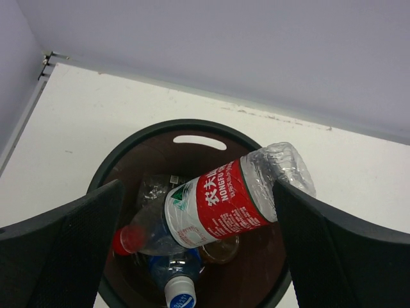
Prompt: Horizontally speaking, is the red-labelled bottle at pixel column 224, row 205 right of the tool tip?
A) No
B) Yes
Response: B) Yes

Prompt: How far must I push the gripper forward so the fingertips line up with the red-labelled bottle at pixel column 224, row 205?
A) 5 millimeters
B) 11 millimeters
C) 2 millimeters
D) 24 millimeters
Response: D) 24 millimeters

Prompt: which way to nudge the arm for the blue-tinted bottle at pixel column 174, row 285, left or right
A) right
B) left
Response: B) left

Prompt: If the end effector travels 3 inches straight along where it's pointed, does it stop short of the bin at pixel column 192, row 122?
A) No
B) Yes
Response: B) Yes

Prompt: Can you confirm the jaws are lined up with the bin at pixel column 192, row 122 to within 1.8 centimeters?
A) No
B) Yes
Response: A) No

